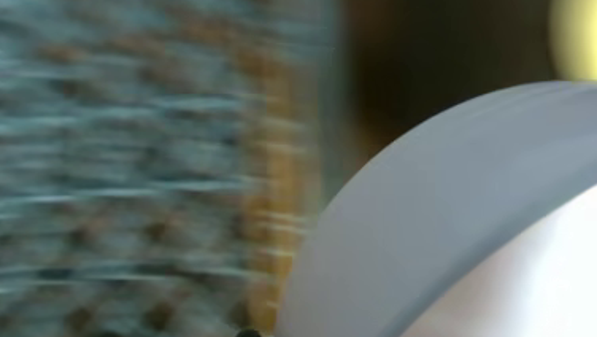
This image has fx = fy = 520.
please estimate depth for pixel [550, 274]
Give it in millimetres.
~128 mm
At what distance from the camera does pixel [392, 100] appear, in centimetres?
~31.9 cm
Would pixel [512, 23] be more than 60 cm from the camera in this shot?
no
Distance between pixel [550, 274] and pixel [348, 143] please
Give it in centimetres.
~19.6 cm
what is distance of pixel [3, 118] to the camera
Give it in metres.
~0.328 m
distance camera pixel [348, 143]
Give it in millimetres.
~317 mm
